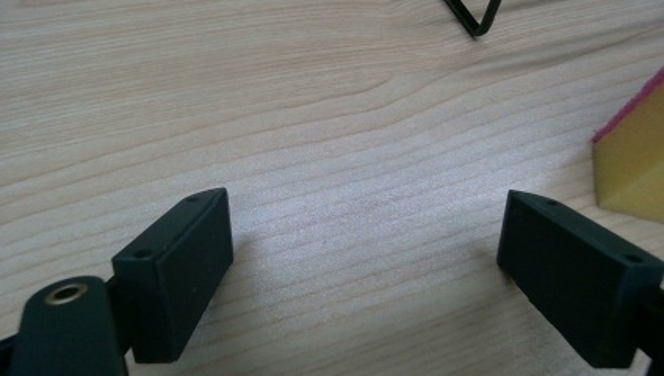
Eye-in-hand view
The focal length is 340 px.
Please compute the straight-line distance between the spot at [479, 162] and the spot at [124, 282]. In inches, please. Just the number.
4.3
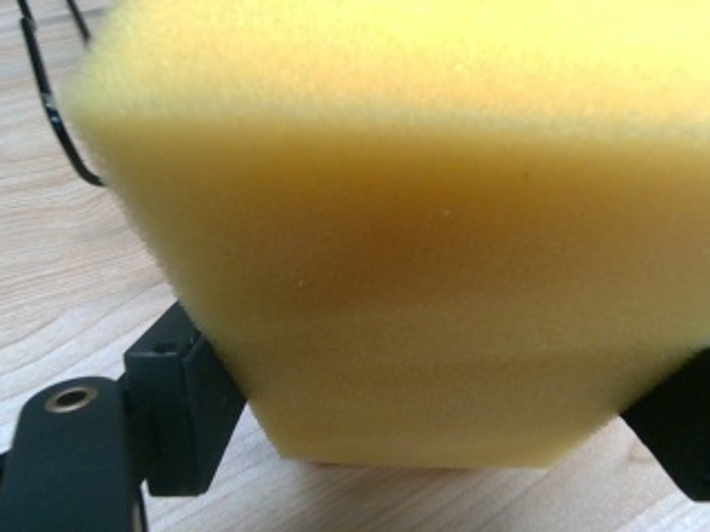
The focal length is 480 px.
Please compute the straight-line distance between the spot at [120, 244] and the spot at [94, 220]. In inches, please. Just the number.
0.7
